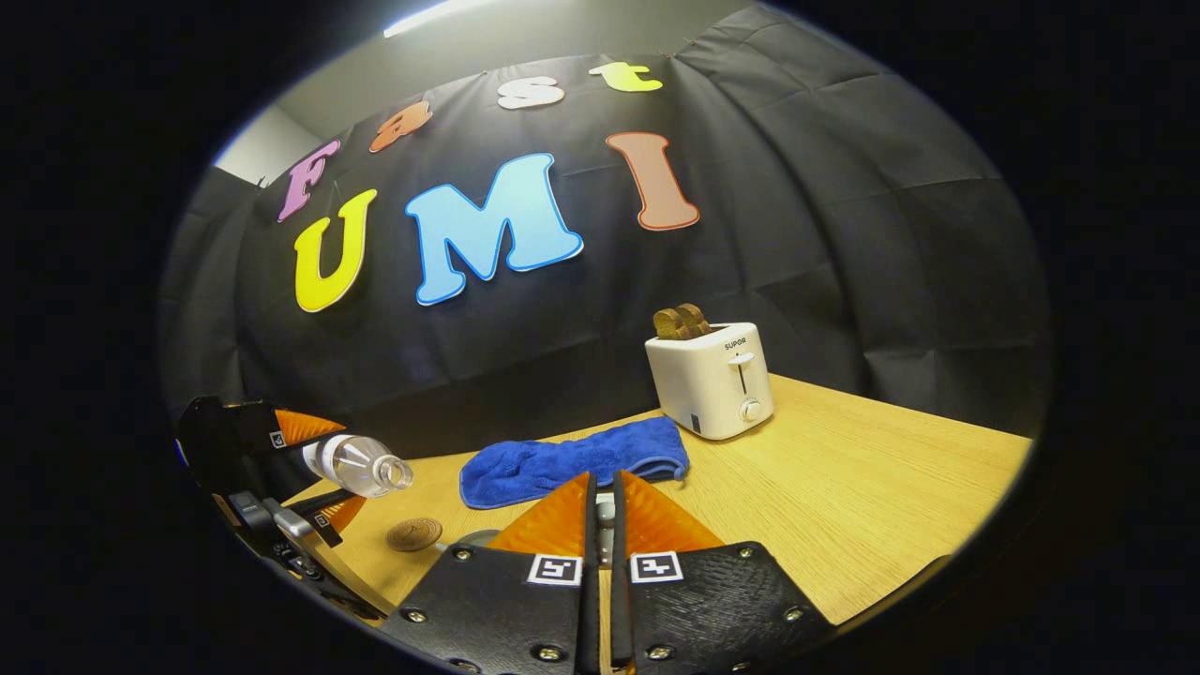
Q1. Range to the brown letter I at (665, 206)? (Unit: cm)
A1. It's about 60.7 centimetres away.

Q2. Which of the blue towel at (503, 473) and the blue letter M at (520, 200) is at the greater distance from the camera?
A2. The blue letter M is the more distant one.

